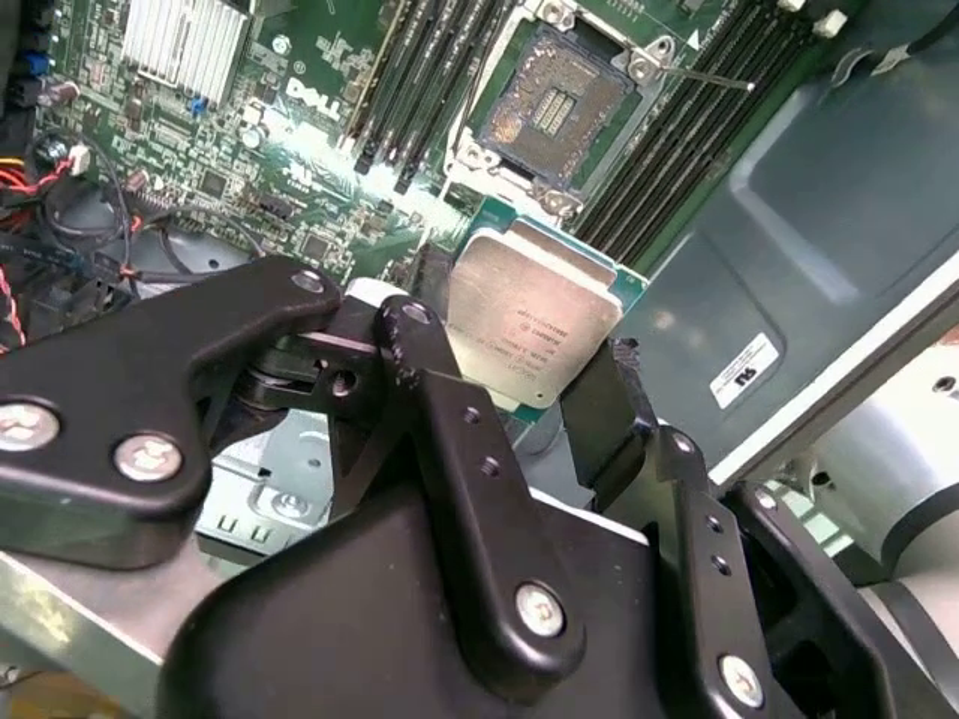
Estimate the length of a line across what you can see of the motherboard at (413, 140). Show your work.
Actual size ~ 31.3 cm
Edges: (98, 140), (743, 140)
Apparent size = 743 - 98 = 645 px
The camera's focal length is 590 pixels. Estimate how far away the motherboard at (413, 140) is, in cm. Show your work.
Distance from the camera = focal length * actual size / apparent size = 590 * 31.3 / 645 = 28.6 cm
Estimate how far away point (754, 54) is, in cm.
25.9
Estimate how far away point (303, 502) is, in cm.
31.6
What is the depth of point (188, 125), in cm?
28.2
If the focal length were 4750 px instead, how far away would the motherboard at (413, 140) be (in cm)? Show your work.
Distance from the camera = focal length * actual size / apparent size = 4750 * 31.3 / 645 = 230.5 cm
